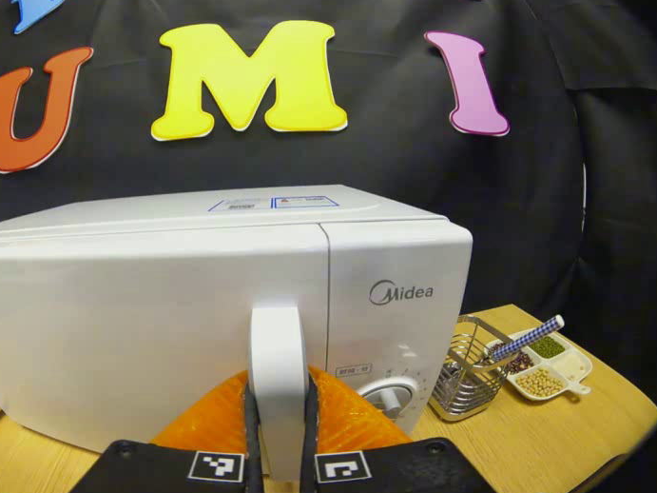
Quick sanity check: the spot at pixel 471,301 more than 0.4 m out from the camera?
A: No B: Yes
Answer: B
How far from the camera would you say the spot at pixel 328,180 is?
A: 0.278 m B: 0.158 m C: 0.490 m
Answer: C
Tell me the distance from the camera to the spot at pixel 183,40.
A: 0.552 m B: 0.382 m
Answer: B
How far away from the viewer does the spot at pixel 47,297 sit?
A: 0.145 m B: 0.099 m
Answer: B
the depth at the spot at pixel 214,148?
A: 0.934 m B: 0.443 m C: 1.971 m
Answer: B
